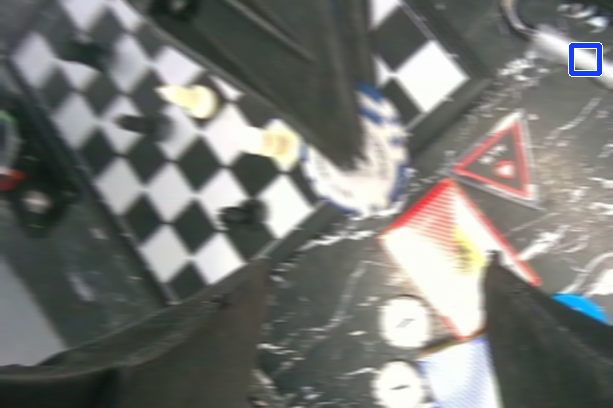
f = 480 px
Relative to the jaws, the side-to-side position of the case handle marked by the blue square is 13.5 cm right.
